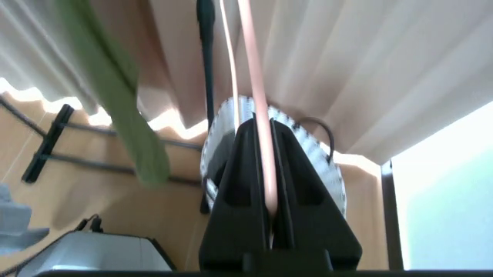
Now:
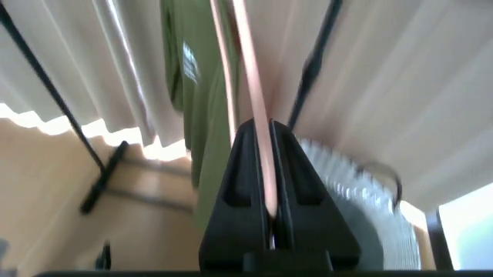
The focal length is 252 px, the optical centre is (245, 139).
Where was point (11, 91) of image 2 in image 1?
out of view
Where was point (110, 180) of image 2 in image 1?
[54, 148]
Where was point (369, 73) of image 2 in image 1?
[298, 16]
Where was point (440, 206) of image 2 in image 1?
[392, 158]
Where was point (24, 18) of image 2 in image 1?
out of view
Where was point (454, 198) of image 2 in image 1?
[404, 148]
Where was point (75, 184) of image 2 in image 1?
[17, 153]
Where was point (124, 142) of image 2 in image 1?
[67, 106]
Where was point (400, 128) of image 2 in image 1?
[344, 79]
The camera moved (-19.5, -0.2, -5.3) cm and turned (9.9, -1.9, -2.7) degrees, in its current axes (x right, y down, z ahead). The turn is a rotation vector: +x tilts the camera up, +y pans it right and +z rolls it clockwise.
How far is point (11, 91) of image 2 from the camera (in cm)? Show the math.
Match in image 1: out of view, so can't triangulate
Estimated depth: about 118.7 cm
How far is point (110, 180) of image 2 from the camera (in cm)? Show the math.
Match in image 1: (54, 148)
Lens distortion: small
With the camera's turn undone = (54, 148) rotated by (-9.9, 1.9, 2.7) degrees = (62, 183)
Shift in x = 62 - 110 = -48 px
Pixels from centre = 62 - 245 = -183 px
Depth = (focal length * move right - pixels from centre * move ahead) / shift = (252 * (-19.5) - (-183) * (-5.3)) / (-48) = (-4914 - 969.9) / (-48) = -5883.9 / (-48) = 122.6 cm
